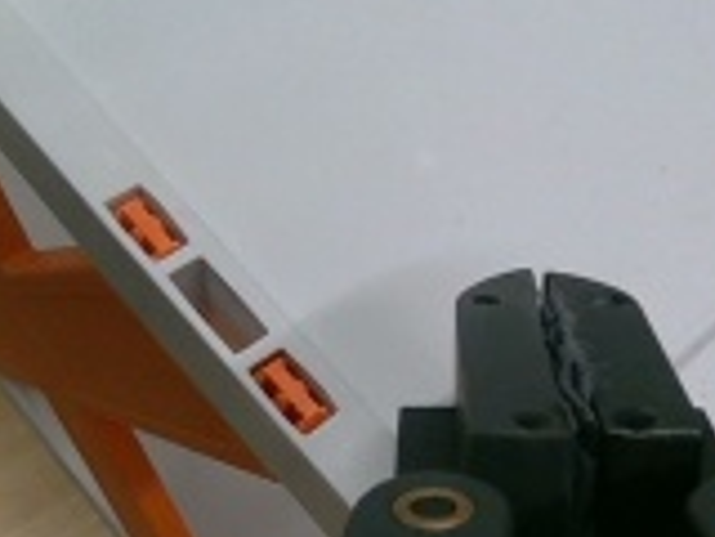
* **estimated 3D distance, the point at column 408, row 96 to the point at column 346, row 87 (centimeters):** 0.8
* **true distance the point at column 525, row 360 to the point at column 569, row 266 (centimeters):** 2.9
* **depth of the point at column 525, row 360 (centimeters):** 8.8
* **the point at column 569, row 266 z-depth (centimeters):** 11.4
